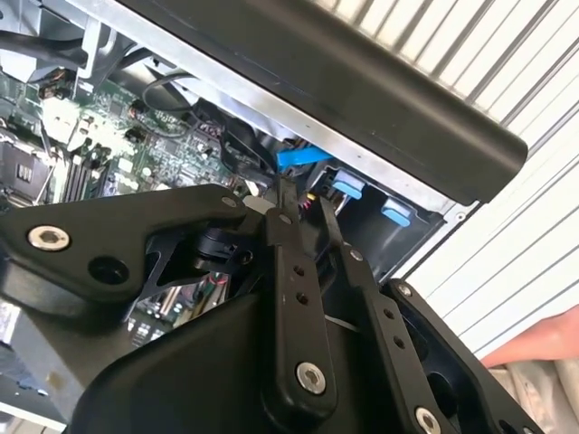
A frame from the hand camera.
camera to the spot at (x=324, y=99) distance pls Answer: 157 mm
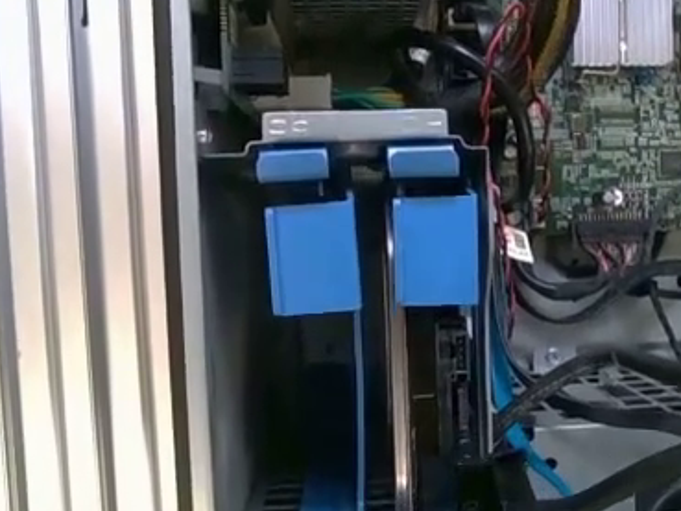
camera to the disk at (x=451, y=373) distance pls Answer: 180 mm
